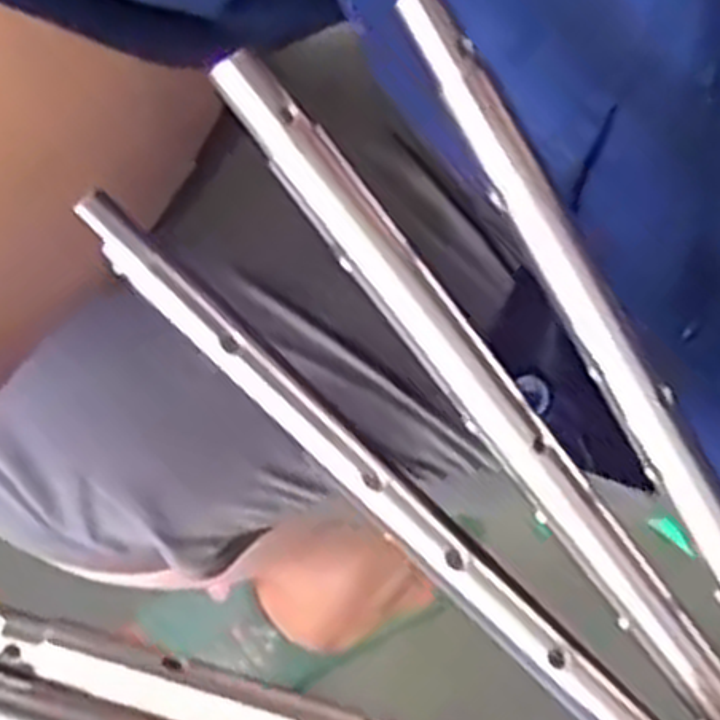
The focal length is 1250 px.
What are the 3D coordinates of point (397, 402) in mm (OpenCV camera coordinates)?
(12, 14, 404)

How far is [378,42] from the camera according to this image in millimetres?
261

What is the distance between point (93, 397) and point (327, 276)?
0.080 metres

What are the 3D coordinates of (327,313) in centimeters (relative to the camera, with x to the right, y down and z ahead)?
(-1.0, -1.4, 38.1)

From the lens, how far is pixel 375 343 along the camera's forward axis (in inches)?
15.50

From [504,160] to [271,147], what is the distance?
0.119ft

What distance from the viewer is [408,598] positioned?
689 mm

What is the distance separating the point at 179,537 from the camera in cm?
39.0

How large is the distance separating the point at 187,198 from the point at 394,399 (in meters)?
0.099

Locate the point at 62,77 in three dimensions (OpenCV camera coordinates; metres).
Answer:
(-0.069, -0.066, 0.299)

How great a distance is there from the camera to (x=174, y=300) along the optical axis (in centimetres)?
20.4

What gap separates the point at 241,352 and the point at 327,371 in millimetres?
181

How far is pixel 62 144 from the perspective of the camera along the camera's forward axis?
0.988ft

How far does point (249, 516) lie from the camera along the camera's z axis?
0.407m

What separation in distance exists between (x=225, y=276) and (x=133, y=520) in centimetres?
8.3

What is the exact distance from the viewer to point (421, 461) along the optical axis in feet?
1.393

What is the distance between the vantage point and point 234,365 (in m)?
0.204
